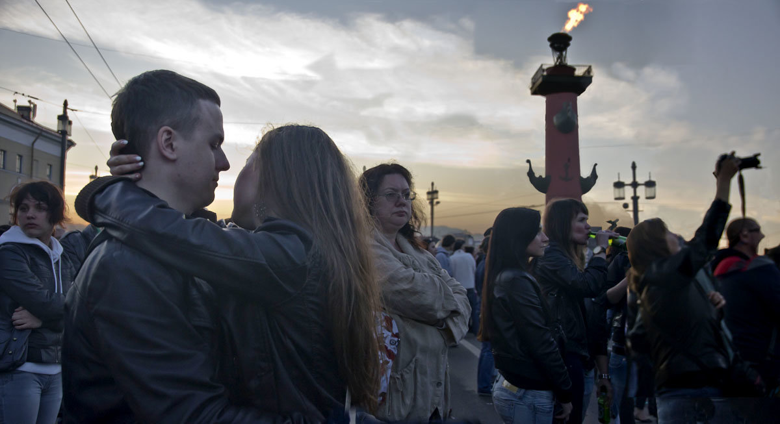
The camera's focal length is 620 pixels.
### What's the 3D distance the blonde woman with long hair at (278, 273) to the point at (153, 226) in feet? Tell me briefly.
About 0.9 ft.

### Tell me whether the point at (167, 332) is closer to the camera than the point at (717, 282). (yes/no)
Yes.

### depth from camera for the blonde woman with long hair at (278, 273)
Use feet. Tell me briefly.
4.3 ft or so.

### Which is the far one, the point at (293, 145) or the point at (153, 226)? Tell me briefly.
Looks like the point at (293, 145).

